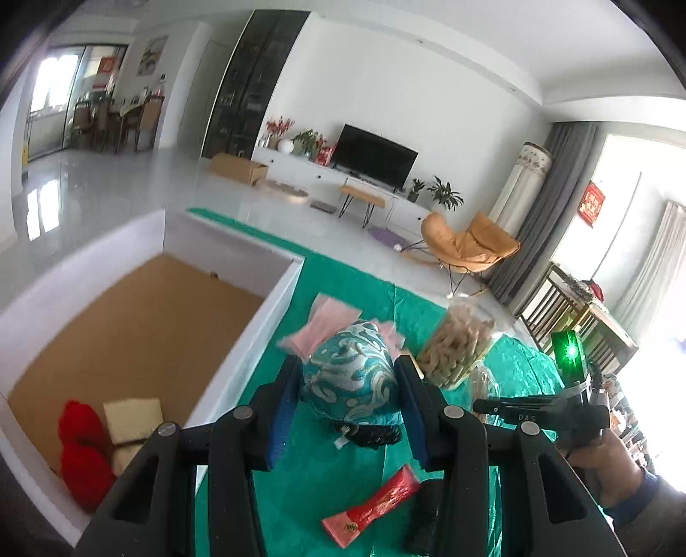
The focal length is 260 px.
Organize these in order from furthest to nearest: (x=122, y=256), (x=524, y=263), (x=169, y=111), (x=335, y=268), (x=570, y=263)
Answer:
(x=169, y=111) > (x=524, y=263) > (x=570, y=263) > (x=335, y=268) > (x=122, y=256)

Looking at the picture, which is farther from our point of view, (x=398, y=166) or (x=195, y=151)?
(x=195, y=151)

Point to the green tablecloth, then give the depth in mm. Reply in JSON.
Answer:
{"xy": [308, 480], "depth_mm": 249}

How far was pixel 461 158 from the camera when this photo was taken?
2.510 meters

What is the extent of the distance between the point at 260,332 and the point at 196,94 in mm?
4515

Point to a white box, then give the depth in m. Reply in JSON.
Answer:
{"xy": [273, 300], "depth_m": 0.332}

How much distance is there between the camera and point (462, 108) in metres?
2.225

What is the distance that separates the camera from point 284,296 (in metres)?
0.374

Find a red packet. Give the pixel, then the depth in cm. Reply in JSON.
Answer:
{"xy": [373, 505], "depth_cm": 22.3}

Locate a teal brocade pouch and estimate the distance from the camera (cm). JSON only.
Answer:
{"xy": [349, 378], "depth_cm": 10.2}

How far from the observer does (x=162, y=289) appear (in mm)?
379

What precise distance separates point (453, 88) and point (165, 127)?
13.215ft

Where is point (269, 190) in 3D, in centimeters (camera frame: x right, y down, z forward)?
(-83.2, -110.4, 257.1)

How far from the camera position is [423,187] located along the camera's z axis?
8.980 feet

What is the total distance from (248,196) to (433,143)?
6.805 ft

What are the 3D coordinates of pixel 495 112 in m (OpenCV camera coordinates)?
(1.726, -2.118, 2.166)

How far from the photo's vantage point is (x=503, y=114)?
214.6 cm

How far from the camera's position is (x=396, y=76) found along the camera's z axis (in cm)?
216.8

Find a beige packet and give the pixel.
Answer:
(131, 417)

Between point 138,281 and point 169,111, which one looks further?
point 169,111

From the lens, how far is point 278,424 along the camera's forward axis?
0.079m

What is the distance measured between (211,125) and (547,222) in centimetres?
410.5
